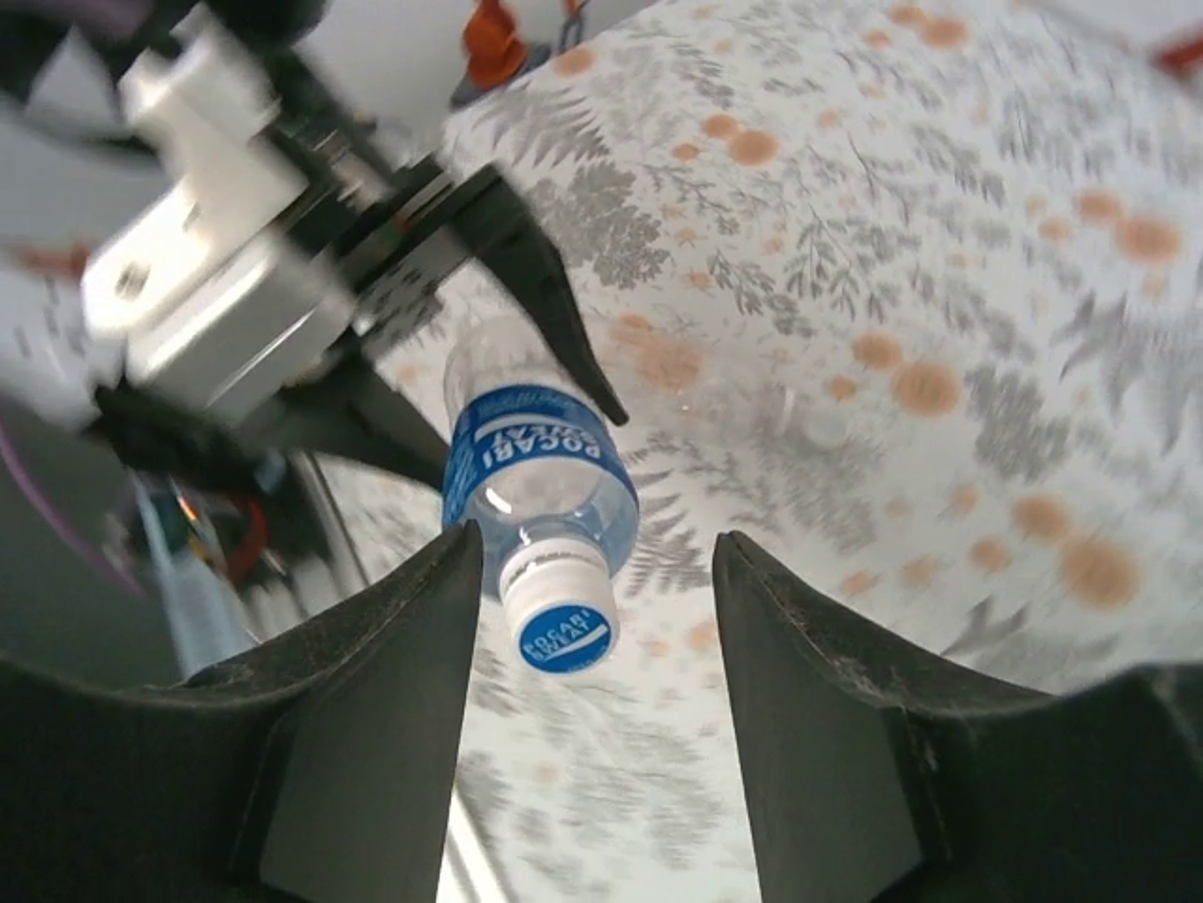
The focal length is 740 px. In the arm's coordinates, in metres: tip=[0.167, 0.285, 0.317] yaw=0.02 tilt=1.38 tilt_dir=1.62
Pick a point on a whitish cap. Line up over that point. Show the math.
Whitish cap: pixel (564, 614)
Spot straight below the gripper: (698, 744)
Error right in the image: about -0.016 m
Error up in the image: about -0.002 m
Image right, in the arm's axes = (cos(yaw), sin(yaw)) = (cos(0.02), sin(0.02)) = (1.000, 0.020)
Image up, in the arm's axes = (-sin(yaw), cos(yaw)) = (-0.020, 1.000)
Move = error right * image right + error up * image up = -0.016 * (1.000, 0.020) + (-0.002) * (-0.020, 1.000) = (-0.016, -0.002) m
Target = tip + move = (0.167, 0.285) + (-0.016, -0.002) = (0.151, 0.283) m
Length of the move = sqrt((-0.016)^2 + (-0.002)^2) = 0.016 m
Lined up to begin with (within 0.02 m)? 0.016 < 0.02, so yes
